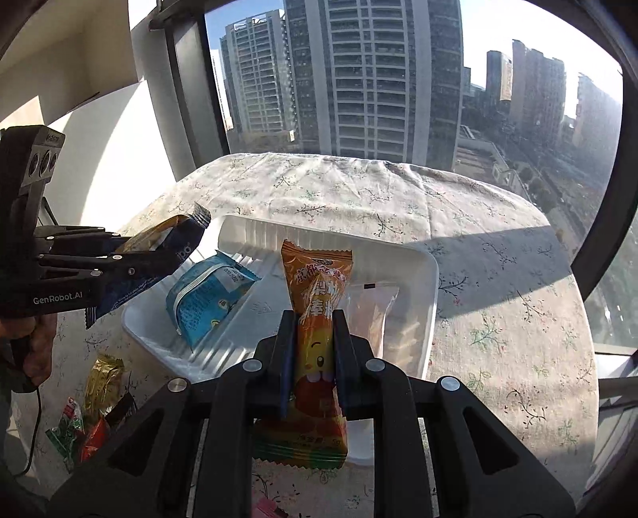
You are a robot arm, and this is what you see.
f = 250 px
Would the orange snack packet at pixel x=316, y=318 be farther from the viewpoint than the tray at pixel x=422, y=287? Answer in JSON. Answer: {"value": false}
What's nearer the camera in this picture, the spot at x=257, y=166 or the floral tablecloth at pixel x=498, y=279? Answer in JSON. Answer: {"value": "floral tablecloth at pixel x=498, y=279"}
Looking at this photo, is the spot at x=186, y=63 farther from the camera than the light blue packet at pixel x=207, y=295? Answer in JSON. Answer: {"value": true}
